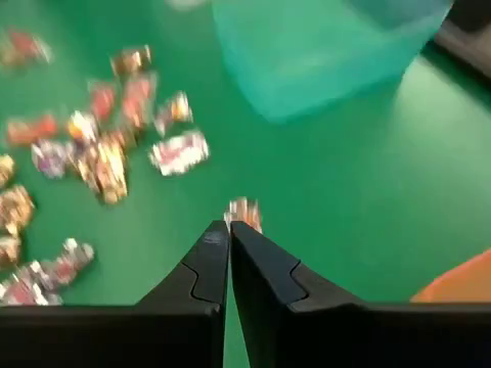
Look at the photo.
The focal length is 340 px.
Q: How much up or down, in tool terms, separates the jaws' aim from the teal translucent rectangular plastic bin at (312,49)? No need to be exact.
A: Offset is 0.07 meters up.
Q: Left or right of the gripper: the teal translucent rectangular plastic bin at (312,49)?
A: The teal translucent rectangular plastic bin at (312,49)? right.
Q: Should the TCP slide left or right to align with the candy at (180,152)?
A: Easy: left.
Q: Estimate how far from the lens the teal translucent rectangular plastic bin at (312,49) is. No need to be exact.
A: Depth: 0.36 meters.
Q: distance from camera to the candy at (180,152)? No need to be exact.
A: About 0.30 meters from the camera.
